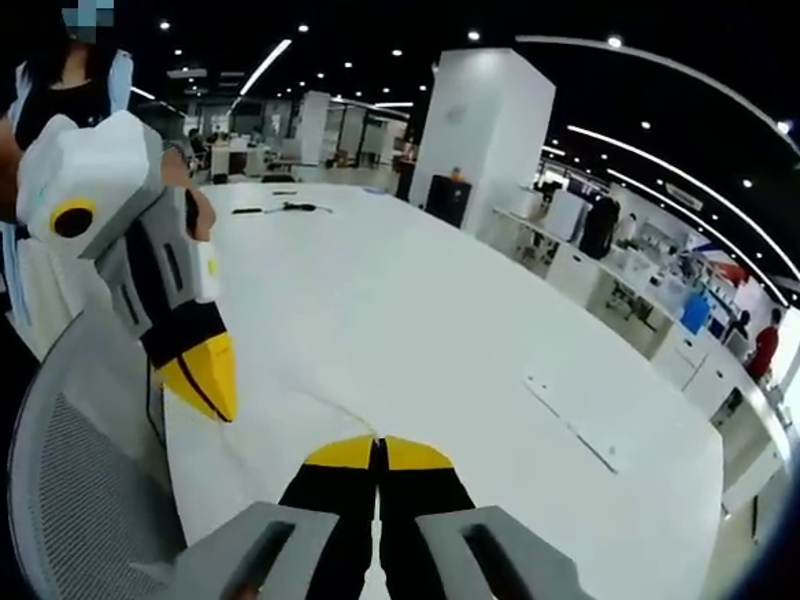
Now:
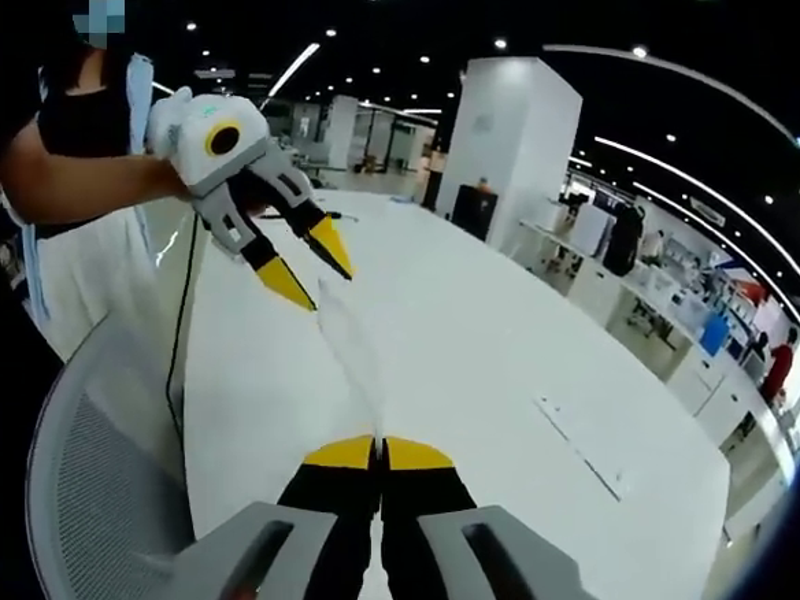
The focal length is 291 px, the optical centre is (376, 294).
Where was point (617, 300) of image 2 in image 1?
[595, 284]
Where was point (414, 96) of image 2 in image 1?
[386, 90]
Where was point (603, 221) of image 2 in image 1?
[578, 207]
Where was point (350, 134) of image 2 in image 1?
[321, 130]
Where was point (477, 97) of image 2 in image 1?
[449, 89]
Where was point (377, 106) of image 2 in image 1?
[349, 101]
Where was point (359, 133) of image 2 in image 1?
[331, 128]
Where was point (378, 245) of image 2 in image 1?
[354, 235]
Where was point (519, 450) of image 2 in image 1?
[511, 429]
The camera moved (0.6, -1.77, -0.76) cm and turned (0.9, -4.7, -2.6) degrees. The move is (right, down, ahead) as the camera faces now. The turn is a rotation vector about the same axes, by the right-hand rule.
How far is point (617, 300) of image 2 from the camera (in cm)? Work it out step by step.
In image 1: (595, 284)
Lens distortion: too large to triangulate
Estimated depth: about 172.4 cm
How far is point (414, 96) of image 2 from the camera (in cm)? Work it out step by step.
In image 1: (386, 90)
Lens distortion: too large to triangulate
Estimated depth: about 488.6 cm
